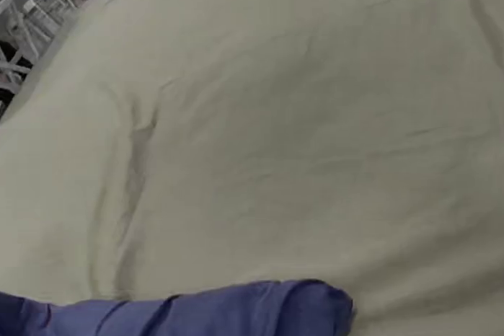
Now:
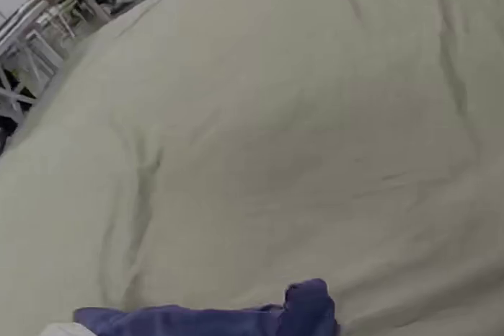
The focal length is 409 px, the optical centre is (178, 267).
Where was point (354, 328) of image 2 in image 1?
[381, 314]
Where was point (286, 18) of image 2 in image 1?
out of view
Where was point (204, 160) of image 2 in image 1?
[203, 119]
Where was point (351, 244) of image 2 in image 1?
[375, 212]
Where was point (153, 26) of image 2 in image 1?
out of view
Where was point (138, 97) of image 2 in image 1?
[133, 57]
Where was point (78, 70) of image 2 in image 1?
[72, 34]
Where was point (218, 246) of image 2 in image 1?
[218, 215]
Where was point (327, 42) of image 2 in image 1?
out of view
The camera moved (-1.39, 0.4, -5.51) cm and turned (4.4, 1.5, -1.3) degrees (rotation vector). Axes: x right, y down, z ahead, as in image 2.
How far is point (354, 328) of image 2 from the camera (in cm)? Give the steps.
In image 1: (381, 314)
Lens distortion: too large to triangulate
Estimated depth ~ 29.1 cm
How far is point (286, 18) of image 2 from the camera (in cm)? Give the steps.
In image 1: out of view, so can't triangulate
Estimated depth ~ 60.7 cm
